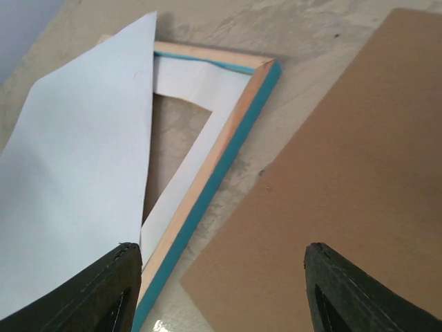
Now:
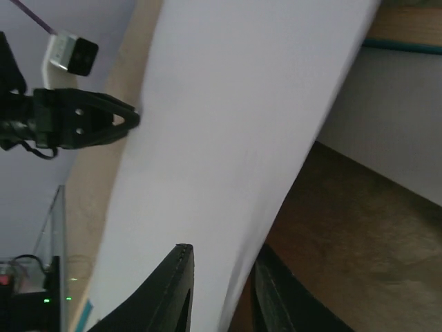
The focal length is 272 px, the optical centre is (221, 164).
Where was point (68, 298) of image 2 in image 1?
out of view
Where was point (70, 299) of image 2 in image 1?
out of view
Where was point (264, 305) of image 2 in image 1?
on the gripper
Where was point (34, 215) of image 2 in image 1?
out of view
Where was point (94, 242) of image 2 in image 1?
out of view
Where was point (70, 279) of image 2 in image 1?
out of view
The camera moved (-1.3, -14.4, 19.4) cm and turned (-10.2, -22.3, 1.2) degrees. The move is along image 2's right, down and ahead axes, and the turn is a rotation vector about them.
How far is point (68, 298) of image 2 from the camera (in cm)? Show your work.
Match in image 1: out of view, so can't triangulate
Estimated depth ≈ 44.2 cm
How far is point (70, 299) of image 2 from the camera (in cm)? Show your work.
Match in image 1: out of view, so can't triangulate
Estimated depth ≈ 43.5 cm
